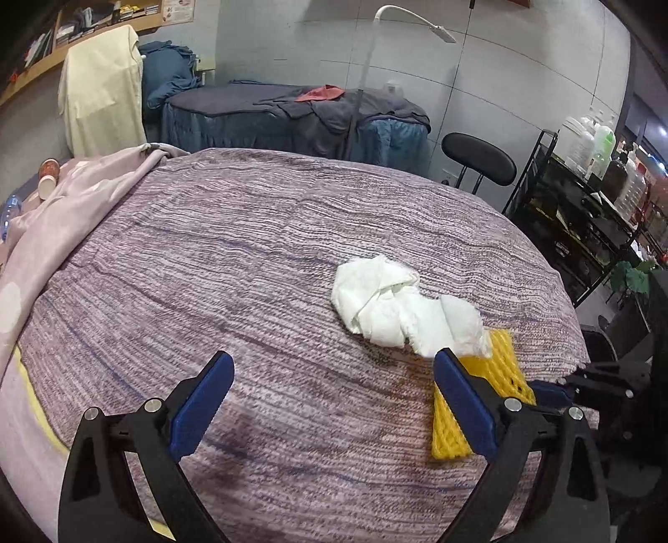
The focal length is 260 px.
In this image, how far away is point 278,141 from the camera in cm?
67.8

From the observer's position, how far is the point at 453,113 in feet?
2.90

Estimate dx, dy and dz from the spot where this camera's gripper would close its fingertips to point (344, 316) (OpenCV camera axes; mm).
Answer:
(7, -9, 51)

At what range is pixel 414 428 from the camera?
6.67 inches

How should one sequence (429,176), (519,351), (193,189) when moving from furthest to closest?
1. (429,176)
2. (193,189)
3. (519,351)

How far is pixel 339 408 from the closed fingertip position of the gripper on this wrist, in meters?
0.06

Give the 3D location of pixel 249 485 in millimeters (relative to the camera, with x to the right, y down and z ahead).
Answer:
(-47, 113, 101)

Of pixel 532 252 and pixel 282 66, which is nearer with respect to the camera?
pixel 532 252

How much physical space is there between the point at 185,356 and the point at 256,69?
86.83 inches

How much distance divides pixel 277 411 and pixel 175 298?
0.13 meters

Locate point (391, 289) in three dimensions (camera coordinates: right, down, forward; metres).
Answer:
(0.042, 0.007, 0.190)

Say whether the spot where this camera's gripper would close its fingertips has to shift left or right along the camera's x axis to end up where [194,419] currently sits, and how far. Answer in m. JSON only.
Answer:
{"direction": "left", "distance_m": 0.049}

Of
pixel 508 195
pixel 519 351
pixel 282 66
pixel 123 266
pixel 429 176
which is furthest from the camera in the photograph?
pixel 282 66

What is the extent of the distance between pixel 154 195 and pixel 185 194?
7.3 cm

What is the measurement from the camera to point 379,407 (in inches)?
6.79

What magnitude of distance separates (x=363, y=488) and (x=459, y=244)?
24.0 cm

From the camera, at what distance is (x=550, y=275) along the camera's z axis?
23.2cm

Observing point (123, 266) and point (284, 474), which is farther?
point (123, 266)

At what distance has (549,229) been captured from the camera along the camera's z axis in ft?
1.67

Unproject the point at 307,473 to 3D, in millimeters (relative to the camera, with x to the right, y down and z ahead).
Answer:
(-16, 113, 119)

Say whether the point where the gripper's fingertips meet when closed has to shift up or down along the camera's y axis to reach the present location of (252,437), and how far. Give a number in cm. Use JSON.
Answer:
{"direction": "down", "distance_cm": 5.7}

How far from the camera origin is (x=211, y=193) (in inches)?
11.55

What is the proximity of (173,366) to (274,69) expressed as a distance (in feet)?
6.58

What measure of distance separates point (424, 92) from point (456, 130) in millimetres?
241

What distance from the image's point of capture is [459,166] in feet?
3.32

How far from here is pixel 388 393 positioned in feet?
0.59

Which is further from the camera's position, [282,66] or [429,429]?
[282,66]
